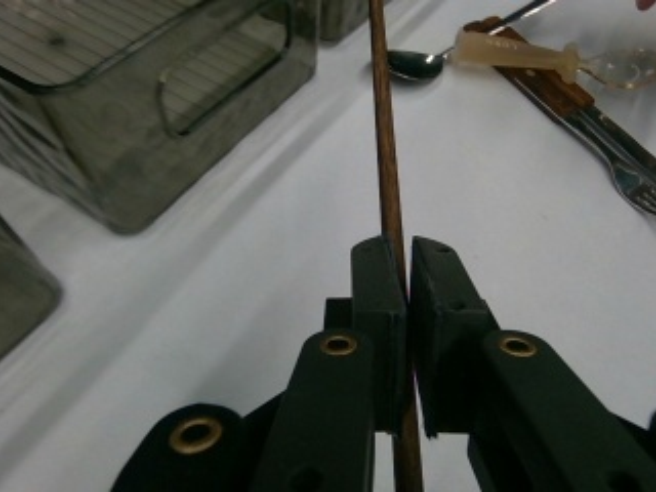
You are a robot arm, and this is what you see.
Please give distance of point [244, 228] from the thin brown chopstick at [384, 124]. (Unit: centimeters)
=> roughly 10.1 cm
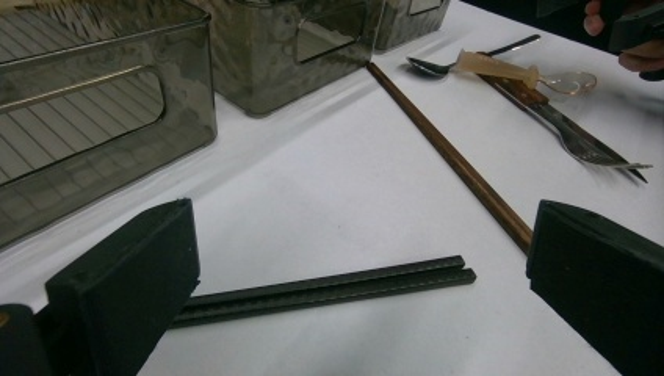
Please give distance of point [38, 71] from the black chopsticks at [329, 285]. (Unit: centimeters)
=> roughly 14.1 cm
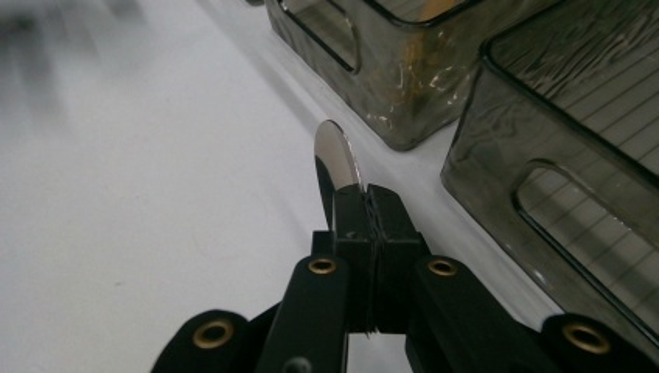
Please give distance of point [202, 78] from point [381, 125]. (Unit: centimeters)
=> roughly 13.1 cm
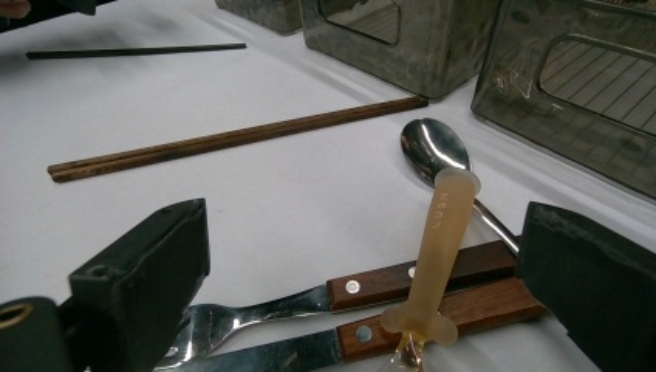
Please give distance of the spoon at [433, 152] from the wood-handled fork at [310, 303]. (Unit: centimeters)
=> roughly 9.9 cm
